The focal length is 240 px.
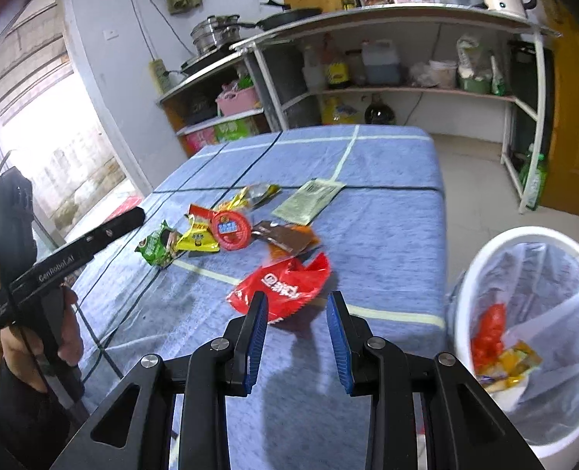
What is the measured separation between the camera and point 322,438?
0.104 metres

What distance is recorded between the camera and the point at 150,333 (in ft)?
0.667

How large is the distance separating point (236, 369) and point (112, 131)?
4.634 feet

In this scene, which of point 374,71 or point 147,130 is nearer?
point 374,71

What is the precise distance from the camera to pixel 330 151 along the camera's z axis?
1.206 feet

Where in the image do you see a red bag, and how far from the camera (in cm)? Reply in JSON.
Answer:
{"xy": [281, 283], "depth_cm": 18.6}

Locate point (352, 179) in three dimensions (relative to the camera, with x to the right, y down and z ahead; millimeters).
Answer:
(80, -71, 289)

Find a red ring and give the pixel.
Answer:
[232, 229]

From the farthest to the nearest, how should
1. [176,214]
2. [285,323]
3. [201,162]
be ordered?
[201,162]
[176,214]
[285,323]

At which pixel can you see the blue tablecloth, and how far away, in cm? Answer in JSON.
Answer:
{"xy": [393, 212], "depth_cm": 22.6}

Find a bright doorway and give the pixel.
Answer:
[46, 135]

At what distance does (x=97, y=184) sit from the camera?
269.4 centimetres

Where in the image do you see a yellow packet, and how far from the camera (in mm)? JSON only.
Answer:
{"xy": [197, 239], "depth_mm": 263}

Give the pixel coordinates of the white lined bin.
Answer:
[536,328]

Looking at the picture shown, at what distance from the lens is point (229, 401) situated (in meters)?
0.138

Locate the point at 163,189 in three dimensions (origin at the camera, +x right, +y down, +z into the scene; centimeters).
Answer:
(-29.1, -10.5, 49.0)

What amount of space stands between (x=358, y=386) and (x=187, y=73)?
50.38 inches

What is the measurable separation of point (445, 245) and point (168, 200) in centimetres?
46.1

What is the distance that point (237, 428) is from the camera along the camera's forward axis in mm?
120

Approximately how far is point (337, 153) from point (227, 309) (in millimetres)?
281

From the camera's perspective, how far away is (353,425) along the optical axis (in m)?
0.105

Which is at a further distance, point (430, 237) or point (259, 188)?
point (259, 188)

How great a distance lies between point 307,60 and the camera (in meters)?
0.865
